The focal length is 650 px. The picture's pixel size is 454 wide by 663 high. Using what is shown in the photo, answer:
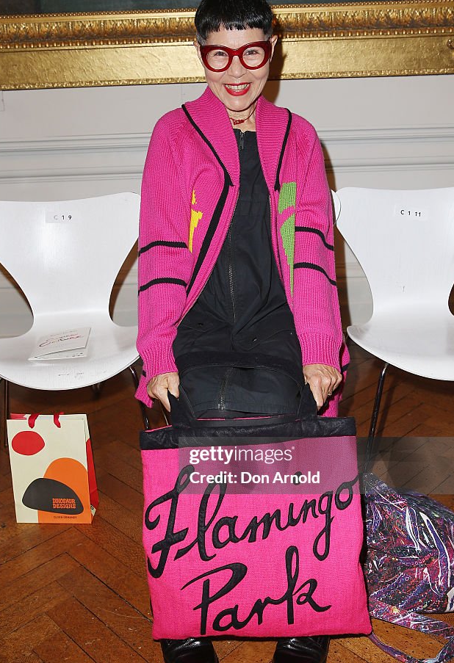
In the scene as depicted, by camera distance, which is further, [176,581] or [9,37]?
[9,37]

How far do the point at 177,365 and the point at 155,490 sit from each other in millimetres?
354

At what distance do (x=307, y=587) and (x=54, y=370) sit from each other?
93 cm

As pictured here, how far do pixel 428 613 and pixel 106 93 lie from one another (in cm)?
222

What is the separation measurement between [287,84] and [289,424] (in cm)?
182

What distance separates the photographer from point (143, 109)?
8.85ft

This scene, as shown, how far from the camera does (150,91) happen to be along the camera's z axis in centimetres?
268

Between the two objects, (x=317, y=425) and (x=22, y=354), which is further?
(x=22, y=354)

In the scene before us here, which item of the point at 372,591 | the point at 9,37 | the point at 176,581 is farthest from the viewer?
the point at 9,37

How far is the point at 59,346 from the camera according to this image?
1.95 meters

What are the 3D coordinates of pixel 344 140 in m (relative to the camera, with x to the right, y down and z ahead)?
(0.50, -0.80, 2.76)

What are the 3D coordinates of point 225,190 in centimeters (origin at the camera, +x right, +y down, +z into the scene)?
(0, -36, 165)

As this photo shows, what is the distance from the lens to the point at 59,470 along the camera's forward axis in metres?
1.86

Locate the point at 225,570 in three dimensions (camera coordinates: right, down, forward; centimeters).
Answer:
(0, 48, 129)

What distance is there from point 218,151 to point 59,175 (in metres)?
1.35

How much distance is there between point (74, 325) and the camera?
2152 millimetres

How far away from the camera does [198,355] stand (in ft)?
5.05

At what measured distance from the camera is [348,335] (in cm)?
202

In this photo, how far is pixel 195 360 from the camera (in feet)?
5.00

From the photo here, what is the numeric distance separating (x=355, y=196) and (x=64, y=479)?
1279 millimetres

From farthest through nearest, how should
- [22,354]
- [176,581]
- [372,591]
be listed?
[22,354], [372,591], [176,581]

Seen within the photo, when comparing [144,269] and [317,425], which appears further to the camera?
[144,269]

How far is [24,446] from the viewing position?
6.05 feet
